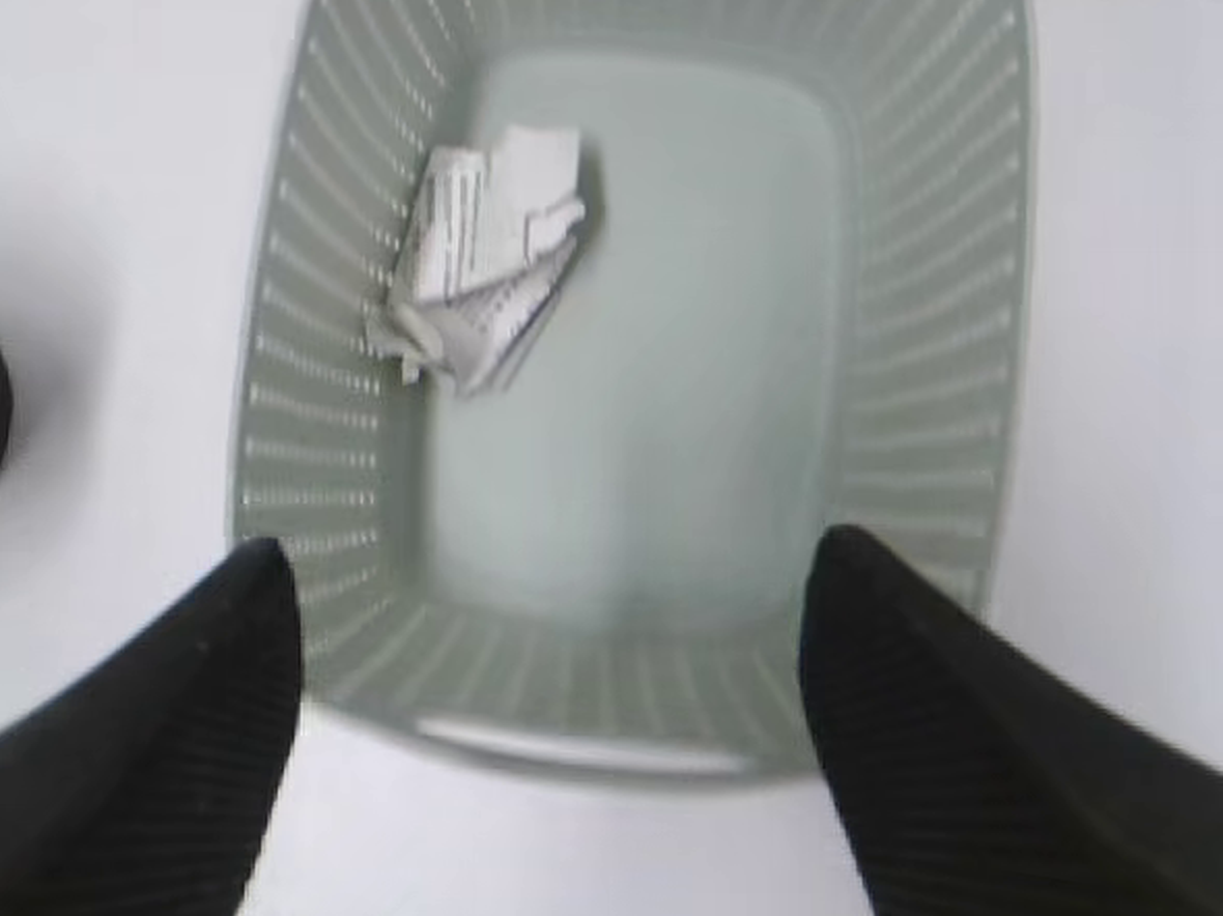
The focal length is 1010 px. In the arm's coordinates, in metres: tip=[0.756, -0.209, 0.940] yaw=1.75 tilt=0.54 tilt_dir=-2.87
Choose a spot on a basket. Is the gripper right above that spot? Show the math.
Basket: pixel (552, 570)
Going straight down, the gripper lands at: (575, 556)
Error right in the image ~ -0.007 m
Error up in the image ~ -0.004 m
Image right, in the arm's axes = (cos(yaw), sin(yaw)) = (cos(1.75), sin(1.75)) = (-0.178, 0.984)
Image up, in the arm's axes = (-sin(yaw), cos(yaw)) = (-0.984, -0.178)
Move = error right * image right + error up * image up = -0.007 * (-0.178, 0.984) + (-0.004) * (-0.984, -0.178) = (0.005, -0.006) m
New position = tip + move = (0.756, -0.209) + (0.005, -0.006) = (0.761, -0.215) m
Length of the move = sqrt(0.005**2 + (-0.006)**2) = 0.008 m
Lined up (within 0.02 m)? 0.008 < 0.02, so yes
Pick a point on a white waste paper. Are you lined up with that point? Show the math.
White waste paper: pixel (488, 249)
Going straight down, the gripper lands at: (575, 556)
Error right in the image ~ -0.023 m
Error up in the image ~ 0.082 m
Image right, in the arm's axes = (cos(yaw), sin(yaw)) = (cos(1.75), sin(1.75)) = (-0.178, 0.984)
Image up, in the arm's axes = (-sin(yaw), cos(yaw)) = (-0.984, -0.178)
Move = error right * image right + error up * image up = -0.023 * (-0.178, 0.984) + 0.082 * (-0.984, -0.178) = (-0.077, -0.037) m
New position = tip + move = (0.756, -0.209) + (-0.077, -0.037) = (0.679, -0.246) m
Length of the move = sqrt((-0.077)**2 + (-0.037)**2) = 0.085 m
Lined up (within 0.02 m)? 0.085 >= 0.02, so no
